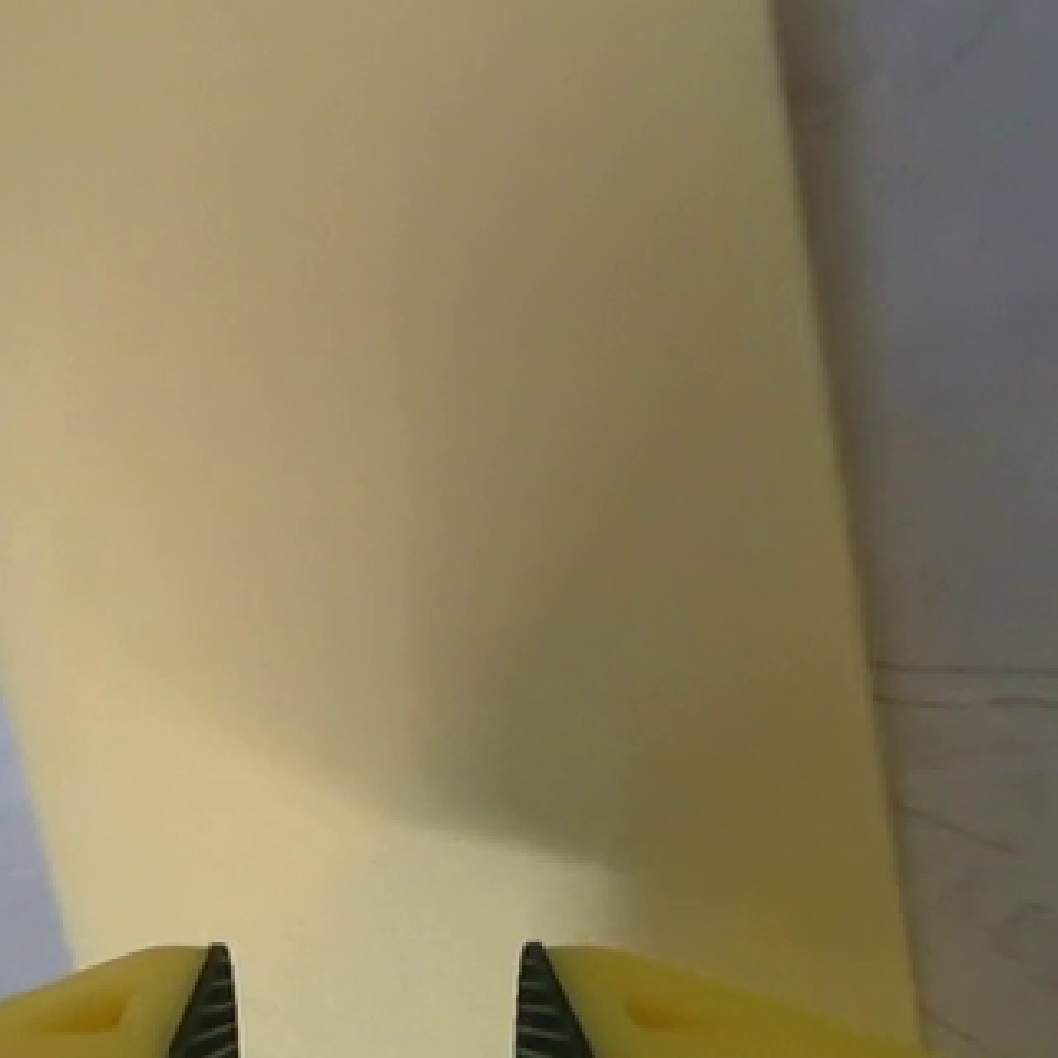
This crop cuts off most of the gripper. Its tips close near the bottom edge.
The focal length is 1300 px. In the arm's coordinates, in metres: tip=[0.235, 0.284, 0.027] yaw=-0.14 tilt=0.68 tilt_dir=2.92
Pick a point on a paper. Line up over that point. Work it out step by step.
Paper: at (338, 319)
Spot straight below the gripper: (518, 878)
Gap right in the picture ≈ -0.017 m
Gap up in the picture ≈ 0.044 m
Picture right, in the arm's axes = (cos(yaw), sin(yaw)) = (cos(-0.14), sin(-0.14)) = (0.990, -0.140)
Picture up, in the arm's axes = (-sin(yaw), cos(yaw)) = (0.140, 0.990)
Move = gap right × picture right + gap up × picture up = -0.017 × (0.990, -0.140) + 0.044 × (0.140, 0.990) = (-0.011, 0.046) m
Target = tip + move = (0.235, 0.284) + (-0.011, 0.046) = (0.224, 0.330) m
Distance to move = √((-0.011)² + 0.046²) = 0.047 m
Lined up already (within 0.02 m)? 0.047 ≥ 0.02, so no
